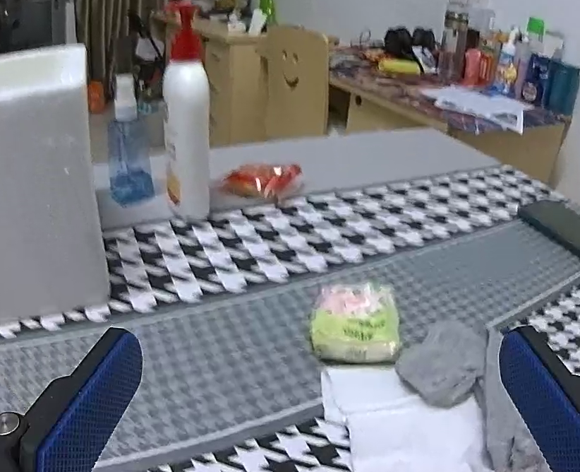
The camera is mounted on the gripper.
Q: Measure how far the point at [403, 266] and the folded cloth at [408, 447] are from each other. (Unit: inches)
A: roughly 7.3in
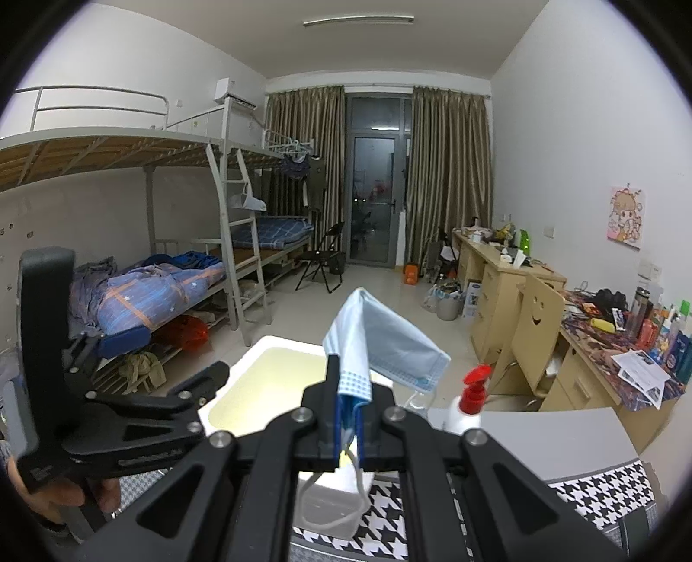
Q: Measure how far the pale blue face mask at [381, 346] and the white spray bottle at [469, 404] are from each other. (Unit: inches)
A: roughly 5.9in
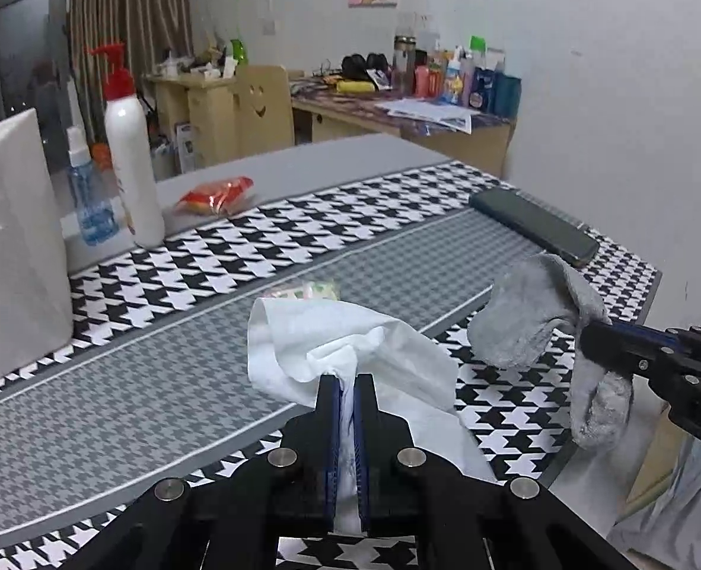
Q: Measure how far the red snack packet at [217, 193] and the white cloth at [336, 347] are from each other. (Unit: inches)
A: roughly 11.8in
